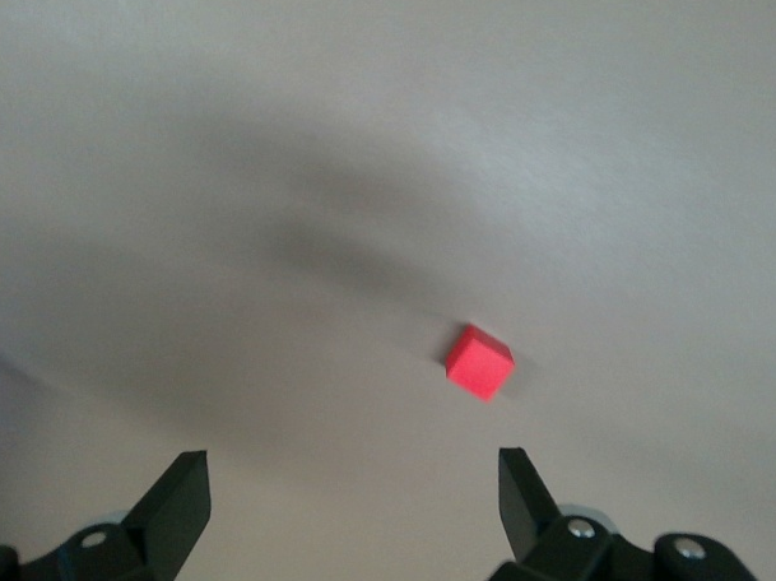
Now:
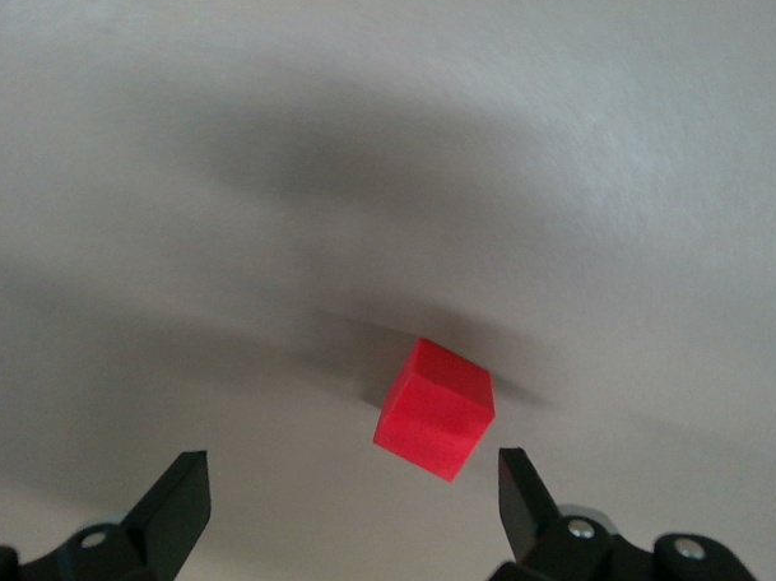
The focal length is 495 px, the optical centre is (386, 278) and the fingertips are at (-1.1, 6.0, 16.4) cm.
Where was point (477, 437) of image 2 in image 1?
[504, 375]
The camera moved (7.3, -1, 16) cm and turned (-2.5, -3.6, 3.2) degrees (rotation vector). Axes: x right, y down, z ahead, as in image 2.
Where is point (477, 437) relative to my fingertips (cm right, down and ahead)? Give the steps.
In image 1: (504, 375)
Lens distortion: small
Corrected for the turn = (504, 375) rotated by (2.5, 3.6, -3.2) degrees = (541, 347)
Shift in y = 347 - 437 = -90 px
Pixels from centre = 347 - 278 = 69 px
Depth = (focal length × move down - pixels from centre × move ahead) / shift = (495 × (-1) - 69 × 16) / (-90) = (-495 - 1104) / (-90) = -1599 / (-90) = 17.8 cm
Right of the camera = (x - centre x) × depth / focal length = (477 - 386) × 17.8 / 495 = 3.3 cm
Down from the camera = (y - centre y) × depth / focal length = (437 - 278) × 17.8 / 495 = 5.7 cm
Offset = (right, down, depth) - fingertips = (3.3, 5.7, 17.8) - (-1.1, 6.0, 16.4) = (4.4, -0.3, 1.4) cm
Between the fingers? maybe
